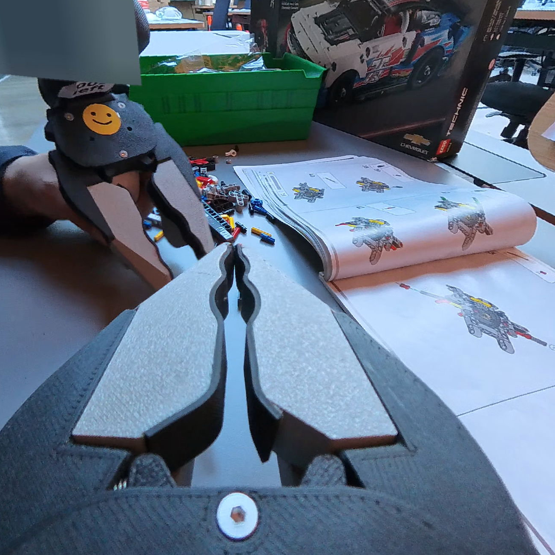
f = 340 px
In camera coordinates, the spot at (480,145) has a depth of 60.2cm.
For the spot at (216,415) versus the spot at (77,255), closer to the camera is the spot at (216,415).
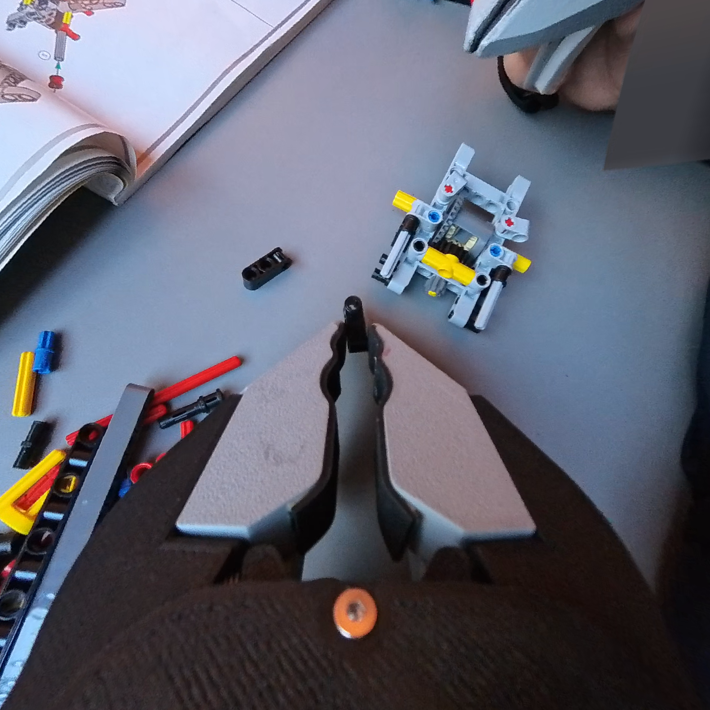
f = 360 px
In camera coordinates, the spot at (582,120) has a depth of 24.6cm.
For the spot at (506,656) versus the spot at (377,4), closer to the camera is the spot at (506,656).
